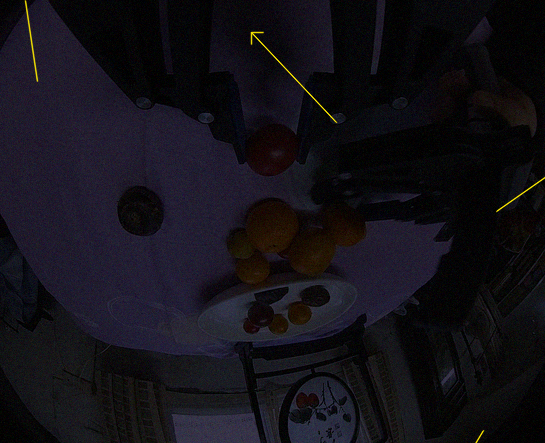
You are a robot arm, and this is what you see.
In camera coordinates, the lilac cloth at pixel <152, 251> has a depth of 20.0 cm.
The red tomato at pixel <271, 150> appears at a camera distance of 10.6 cm.
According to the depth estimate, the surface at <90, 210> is 14.6 cm from the camera.
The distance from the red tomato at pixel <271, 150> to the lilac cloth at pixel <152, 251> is 17.7 cm.
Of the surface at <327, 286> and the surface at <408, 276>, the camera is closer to the surface at <327, 286>.
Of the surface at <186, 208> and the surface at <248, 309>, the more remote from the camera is the surface at <248, 309>.
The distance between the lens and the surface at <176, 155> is 14.2 cm.
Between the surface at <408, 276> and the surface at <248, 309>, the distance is 36.0 cm.
